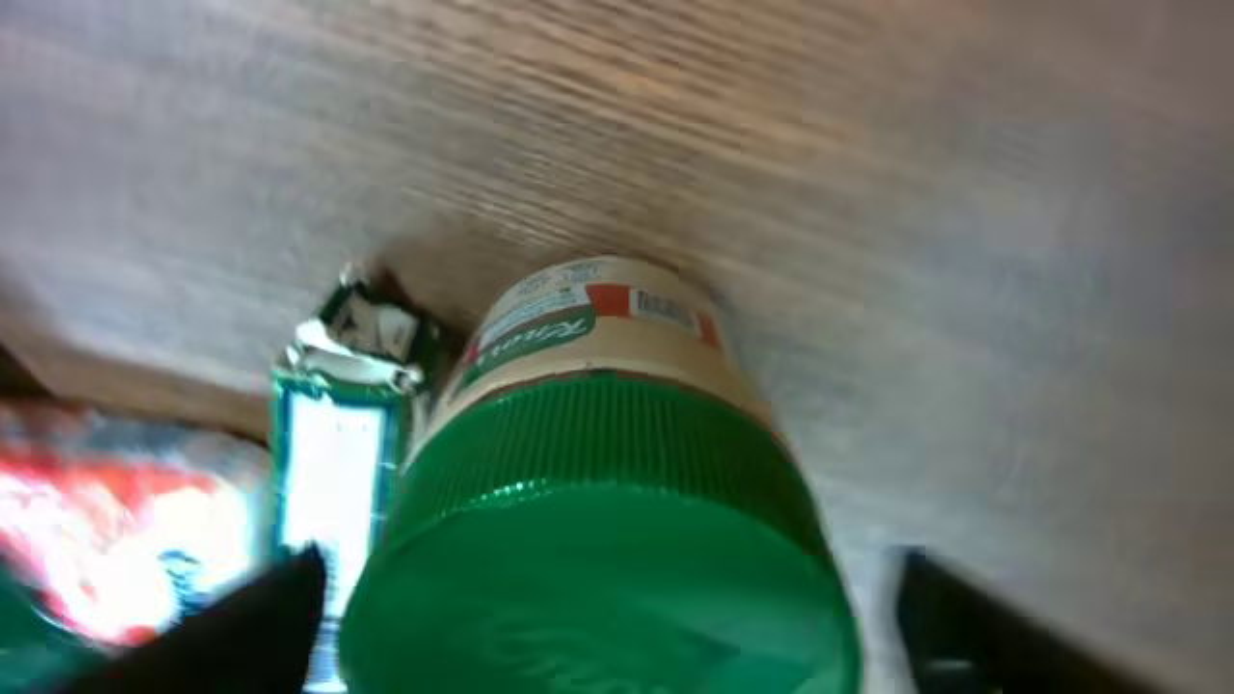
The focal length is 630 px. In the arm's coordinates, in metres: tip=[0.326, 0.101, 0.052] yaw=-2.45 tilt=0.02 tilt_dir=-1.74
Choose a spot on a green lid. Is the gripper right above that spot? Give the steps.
Green lid: pixel (600, 540)
Where the gripper would land: (610, 574)
Gap right in the image ≈ -0.001 m
Gap up in the image ≈ 0.024 m
Image right, in the arm's axes = (cos(yaw), sin(yaw)) = (cos(-2.45), sin(-2.45)) = (-0.770, -0.638)
Image up, in the arm's axes = (-sin(yaw), cos(yaw)) = (0.638, -0.770)
Move = gap right * image right + gap up * image up = -0.001 * (-0.770, -0.638) + 0.024 * (0.638, -0.770) = (0.016, -0.018) m
Goal = tip + move = (0.326, 0.101) + (0.016, -0.018) = (0.342, 0.083) m
Distance to move = sqrt(0.016^2 + (-0.018)^2) = 0.024 m
Lined up (within 0.02 m)? 0.024 >= 0.02, so no
